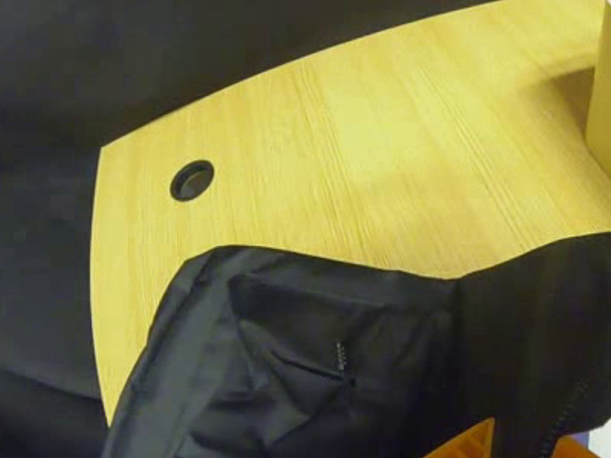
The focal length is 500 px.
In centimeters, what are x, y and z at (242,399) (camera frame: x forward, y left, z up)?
(33.2, 5.4, -13.3)

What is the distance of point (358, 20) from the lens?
540 millimetres

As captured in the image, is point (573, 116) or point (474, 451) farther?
point (573, 116)

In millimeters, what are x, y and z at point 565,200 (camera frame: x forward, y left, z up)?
(382, -225, 30)

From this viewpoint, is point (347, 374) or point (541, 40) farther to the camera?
point (541, 40)

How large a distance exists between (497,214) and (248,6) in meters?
0.37

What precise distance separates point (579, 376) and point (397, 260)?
0.29 meters

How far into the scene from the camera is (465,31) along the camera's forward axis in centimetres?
53.6

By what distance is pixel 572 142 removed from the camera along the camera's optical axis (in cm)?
40.9

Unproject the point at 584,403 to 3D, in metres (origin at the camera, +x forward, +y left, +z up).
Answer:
(0.118, -0.078, -0.060)

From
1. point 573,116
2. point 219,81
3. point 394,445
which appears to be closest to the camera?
point 394,445

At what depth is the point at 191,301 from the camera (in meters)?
0.37

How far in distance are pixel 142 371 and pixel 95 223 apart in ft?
0.99

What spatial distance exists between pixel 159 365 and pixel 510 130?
395mm

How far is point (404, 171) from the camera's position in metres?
0.46

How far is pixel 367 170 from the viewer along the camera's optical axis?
47.3cm

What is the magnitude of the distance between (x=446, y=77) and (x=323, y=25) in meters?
0.17

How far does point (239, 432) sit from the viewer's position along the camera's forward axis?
1.048 ft

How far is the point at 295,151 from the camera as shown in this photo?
0.52 metres

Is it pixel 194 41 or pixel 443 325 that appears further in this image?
pixel 194 41

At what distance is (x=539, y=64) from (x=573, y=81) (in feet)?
0.15

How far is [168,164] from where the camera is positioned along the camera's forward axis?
23.11 inches

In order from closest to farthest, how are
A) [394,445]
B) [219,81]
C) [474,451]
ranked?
[474,451] < [394,445] < [219,81]
